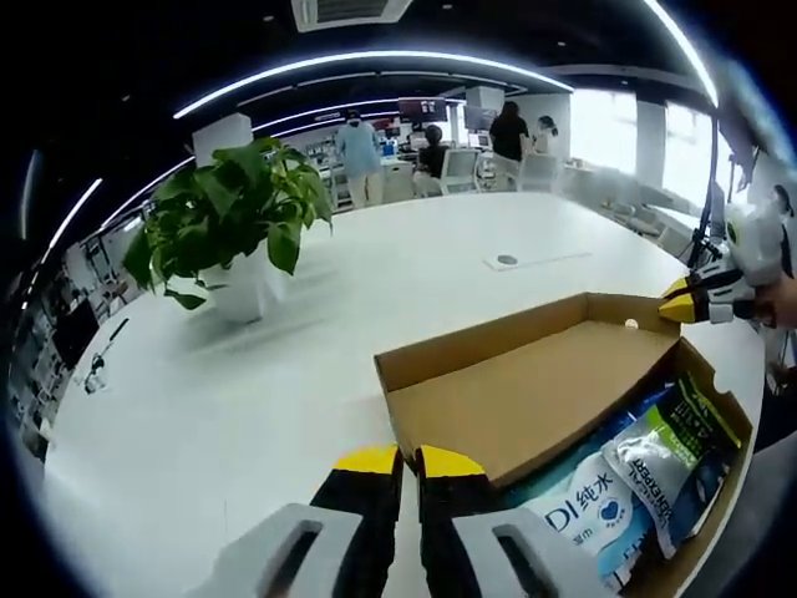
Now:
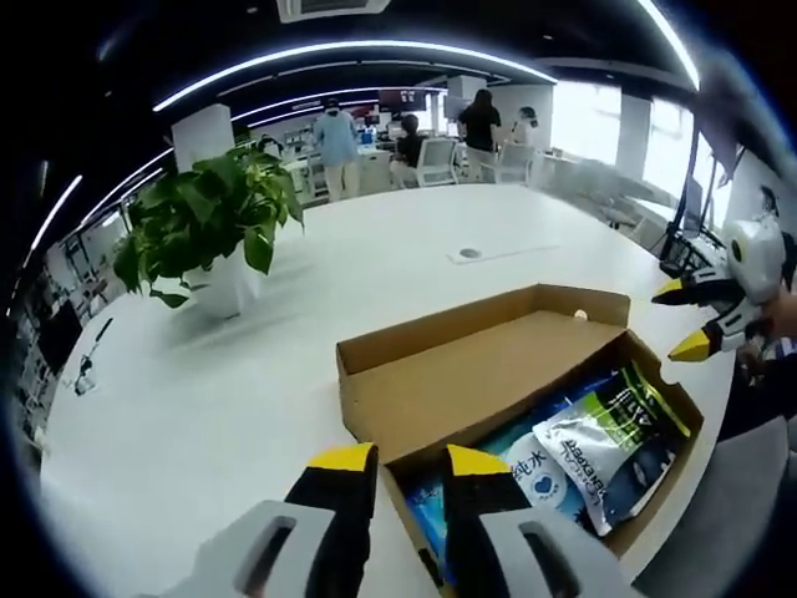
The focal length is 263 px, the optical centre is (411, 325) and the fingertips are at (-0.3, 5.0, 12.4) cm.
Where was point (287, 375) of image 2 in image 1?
[312, 386]
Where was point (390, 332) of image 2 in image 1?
[434, 341]
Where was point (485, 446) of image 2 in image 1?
[548, 471]
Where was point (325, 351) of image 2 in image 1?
[356, 361]
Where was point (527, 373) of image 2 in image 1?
[594, 386]
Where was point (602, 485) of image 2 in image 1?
[667, 505]
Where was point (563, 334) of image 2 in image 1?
[619, 345]
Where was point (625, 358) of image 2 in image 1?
[681, 368]
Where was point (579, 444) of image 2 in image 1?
[646, 463]
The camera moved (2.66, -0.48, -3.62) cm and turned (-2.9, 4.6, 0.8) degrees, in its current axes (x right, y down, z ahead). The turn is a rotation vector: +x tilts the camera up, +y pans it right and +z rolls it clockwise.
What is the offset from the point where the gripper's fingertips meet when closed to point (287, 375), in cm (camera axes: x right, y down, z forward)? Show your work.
In image 1: (312, 386)
Lens distortion: small
Without the rotation = (312, 386) rotated by (2.9, -4.6, -0.8) degrees = (289, 375)
Disparity in x = 289 - 287 = 2 px, too small to triangulate
Depth by eye ≈ 31.2 cm
Right of the camera ≈ -16.2 cm
Down from the camera ≈ 6.5 cm
From the fingertips = (right, down, depth) - fingertips = (-16.2, 6.5, 31.2) - (-0.3, 5.0, 12.4) = (-15.9, 1.5, 18.8) cm
Would closing now pinch that exact spot? no
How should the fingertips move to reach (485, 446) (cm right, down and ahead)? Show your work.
In image 1: (548, 471)
Lens distortion: too large to triangulate
Depth by eye ≈ 19.7 cm
Right of the camera ≈ 6.2 cm
Down from the camera ≈ 10.1 cm
From the fingertips = (right, down, depth) - fingertips = (6.2, 10.1, 19.7) - (-0.3, 5.0, 12.4) = (6.5, 5.1, 7.3) cm
Would closing now pinch that exact spot? no
